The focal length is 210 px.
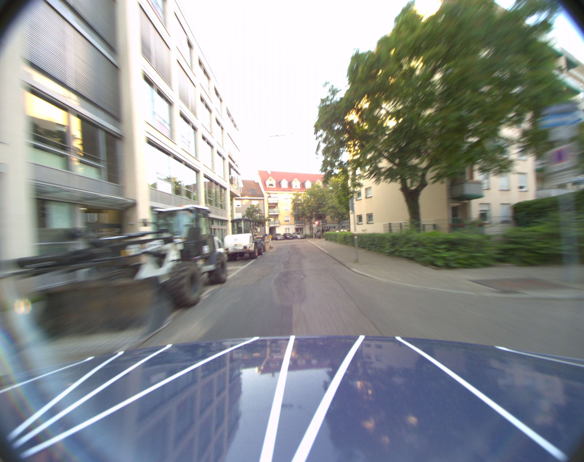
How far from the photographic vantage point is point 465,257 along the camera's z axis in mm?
6989

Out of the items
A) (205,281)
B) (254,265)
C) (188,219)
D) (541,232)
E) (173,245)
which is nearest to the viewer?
(173,245)

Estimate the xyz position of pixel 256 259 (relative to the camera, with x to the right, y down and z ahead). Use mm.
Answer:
(-2292, 1637, 13002)

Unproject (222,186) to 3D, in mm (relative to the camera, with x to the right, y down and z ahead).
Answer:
(-6910, -4588, 20006)

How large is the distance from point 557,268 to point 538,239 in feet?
3.57

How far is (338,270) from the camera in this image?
28.7ft

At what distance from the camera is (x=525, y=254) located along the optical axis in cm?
687

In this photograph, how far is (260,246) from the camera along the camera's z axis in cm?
1471

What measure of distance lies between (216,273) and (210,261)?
0.45 meters

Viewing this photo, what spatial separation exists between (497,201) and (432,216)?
6.43m

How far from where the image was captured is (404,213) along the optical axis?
17.9 m

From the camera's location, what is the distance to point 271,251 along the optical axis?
18.3 metres

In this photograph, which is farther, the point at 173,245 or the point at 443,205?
the point at 443,205

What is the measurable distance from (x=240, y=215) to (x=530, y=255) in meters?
45.9

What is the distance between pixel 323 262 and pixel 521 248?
25.0 ft

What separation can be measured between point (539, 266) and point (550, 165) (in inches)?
145

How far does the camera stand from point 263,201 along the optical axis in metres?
49.7

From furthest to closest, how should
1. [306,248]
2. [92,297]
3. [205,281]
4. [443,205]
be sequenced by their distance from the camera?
[306,248] > [443,205] > [205,281] > [92,297]

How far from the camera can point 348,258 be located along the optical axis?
11403 millimetres

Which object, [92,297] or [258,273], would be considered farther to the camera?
[258,273]

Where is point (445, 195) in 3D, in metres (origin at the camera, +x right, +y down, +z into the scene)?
(10.96, -2.72, 14.69)

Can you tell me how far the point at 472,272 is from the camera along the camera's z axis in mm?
6788

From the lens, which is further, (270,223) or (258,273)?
(270,223)
